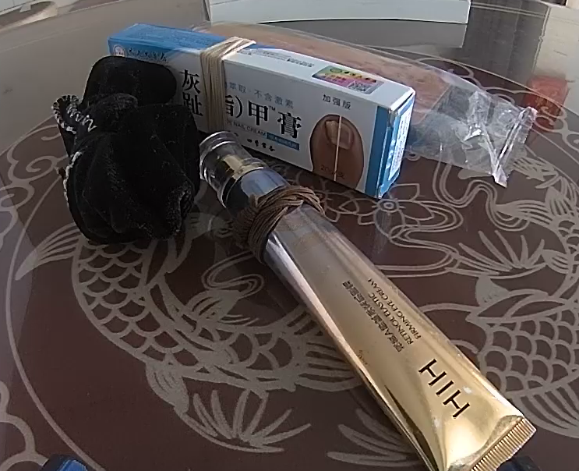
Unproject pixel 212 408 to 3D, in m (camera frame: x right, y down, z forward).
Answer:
(-0.021, 0.045, 0.120)

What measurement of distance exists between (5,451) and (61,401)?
23 millimetres

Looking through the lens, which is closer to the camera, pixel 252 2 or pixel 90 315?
pixel 90 315

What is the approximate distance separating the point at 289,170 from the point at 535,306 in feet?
0.35

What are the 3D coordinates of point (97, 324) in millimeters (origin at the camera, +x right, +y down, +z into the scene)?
(-60, 26, 140)

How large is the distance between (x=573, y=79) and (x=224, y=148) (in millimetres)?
275

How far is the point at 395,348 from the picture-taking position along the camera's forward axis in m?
0.12

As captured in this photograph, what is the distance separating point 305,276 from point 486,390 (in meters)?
0.06

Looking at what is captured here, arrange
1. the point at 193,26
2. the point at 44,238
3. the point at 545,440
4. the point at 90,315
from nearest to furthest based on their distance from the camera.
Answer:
the point at 545,440, the point at 90,315, the point at 44,238, the point at 193,26

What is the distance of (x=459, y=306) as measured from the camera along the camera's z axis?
0.474 ft

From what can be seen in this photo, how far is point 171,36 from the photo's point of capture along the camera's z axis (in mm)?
199

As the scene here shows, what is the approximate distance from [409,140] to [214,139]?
7.6 cm

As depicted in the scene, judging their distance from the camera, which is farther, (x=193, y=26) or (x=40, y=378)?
(x=193, y=26)

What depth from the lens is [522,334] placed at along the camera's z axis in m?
0.14

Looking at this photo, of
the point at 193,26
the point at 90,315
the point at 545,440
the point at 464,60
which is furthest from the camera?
the point at 193,26

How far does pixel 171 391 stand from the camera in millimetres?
124

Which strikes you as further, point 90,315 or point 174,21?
point 174,21

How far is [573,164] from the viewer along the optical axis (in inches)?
8.30

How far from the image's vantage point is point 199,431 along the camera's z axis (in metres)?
0.12

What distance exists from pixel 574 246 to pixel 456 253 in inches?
2.15

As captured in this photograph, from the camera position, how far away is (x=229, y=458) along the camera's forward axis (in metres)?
0.11

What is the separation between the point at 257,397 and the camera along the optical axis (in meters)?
0.12

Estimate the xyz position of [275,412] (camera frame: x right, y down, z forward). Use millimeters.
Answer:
(-4, 46, 119)
